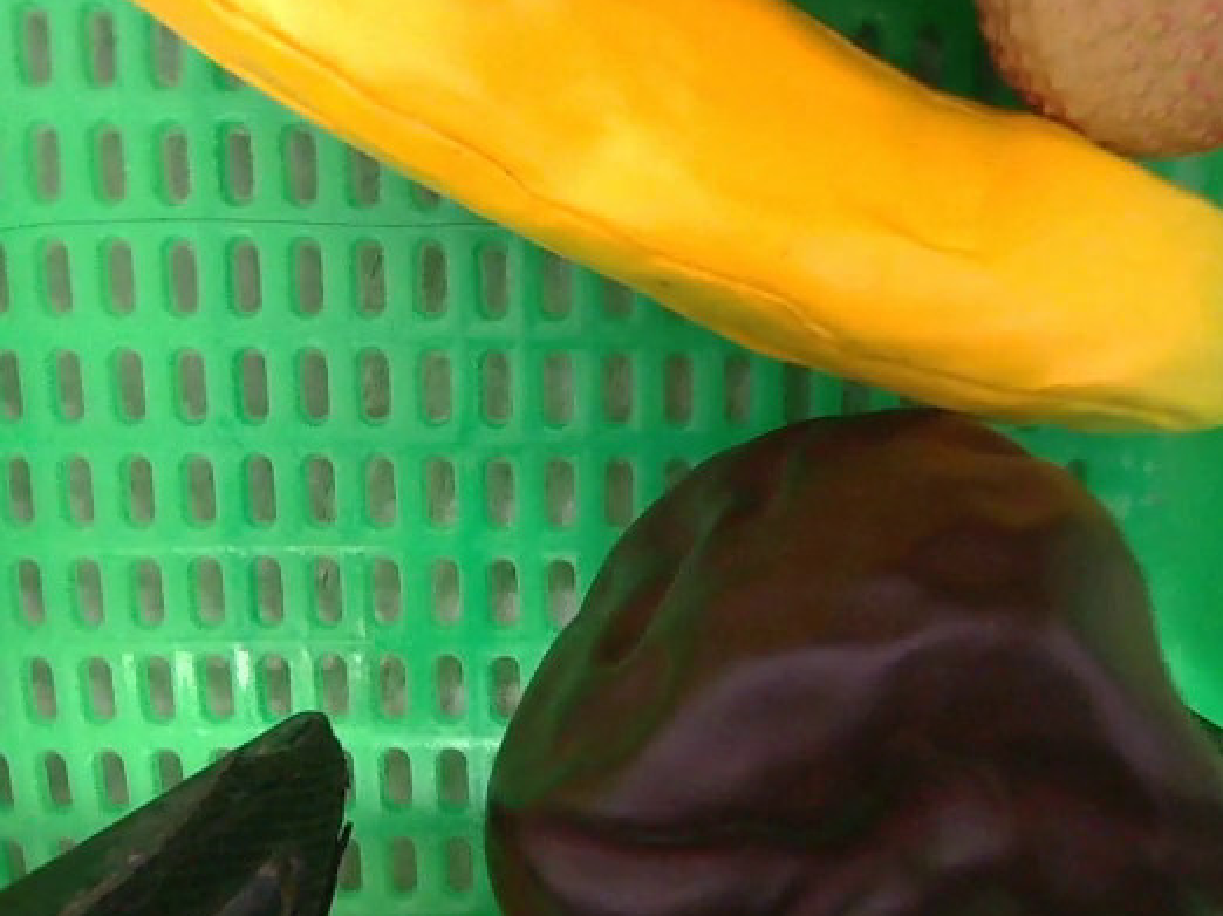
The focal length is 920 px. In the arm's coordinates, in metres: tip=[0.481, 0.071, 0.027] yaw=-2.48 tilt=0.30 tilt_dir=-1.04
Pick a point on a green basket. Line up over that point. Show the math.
Green basket: pixel (195, 472)
Spot straight below the gripper: (740, 760)
Offset right in the image: about -0.074 m
Offset up in the image: about 0.024 m
Image right, in the arm's axes = (cos(yaw), sin(yaw)) = (cos(-2.48), sin(-2.48)) = (-0.789, -0.614)
Image up, in the arm's axes = (-sin(yaw), cos(yaw)) = (0.614, -0.789)
Move = offset right * image right + offset up * image up = -0.074 * (-0.789, -0.614) + 0.024 * (0.614, -0.789) = (0.073, 0.026) m
New position = tip + move = (0.481, 0.071) + (0.073, 0.026) = (0.554, 0.097) m
Length of the move = sqrt(0.073^2 + 0.026^2) = 0.077 m
Lined up before moving (within 0.02 m)? 0.077 >= 0.02, so no
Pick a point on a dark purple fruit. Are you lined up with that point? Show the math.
Dark purple fruit: pixel (879, 706)
Spot straight below the gripper: (740, 760)
Offset right in the image: about 0.009 m
Offset up in the image: about 0.017 m
Image right, in the arm's axes = (cos(yaw), sin(yaw)) = (cos(-2.48), sin(-2.48)) = (-0.789, -0.614)
Image up, in the arm's axes = (-sin(yaw), cos(yaw)) = (0.614, -0.789)
Move = offset right * image right + offset up * image up = 0.009 * (-0.789, -0.614) + 0.017 * (0.614, -0.789) = (0.003, -0.019) m
New position = tip + move = (0.481, 0.071) + (0.003, -0.019) = (0.484, 0.052) m
Length of the move = sqrt(0.003^2 + (-0.019)^2) = 0.019 m
Lined up (within 0.02 m)? 0.019 < 0.02, so yes
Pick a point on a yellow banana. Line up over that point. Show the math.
Yellow banana: pixel (666, 167)
Spot straight below the gripper: (740, 760)
Offset right in the image: about -0.007 m
Offset up in the image: about 0.060 m
Image right, in the arm's axes = (cos(yaw), sin(yaw)) = (cos(-2.48), sin(-2.48)) = (-0.789, -0.614)
Image up, in the arm's axes = (-sin(yaw), cos(yaw)) = (0.614, -0.789)
Move = offset right * image right + offset up * image up = -0.007 * (-0.789, -0.614) + 0.060 * (0.614, -0.789) = (0.042, -0.043) m
New position = tip + move = (0.481, 0.071) + (0.042, -0.043) = (0.523, 0.028) m
Length of the move = sqrt(0.042^2 + (-0.043)^2) = 0.060 m
Lined up before moving (within 0.02 m)? 0.060 >= 0.02, so no
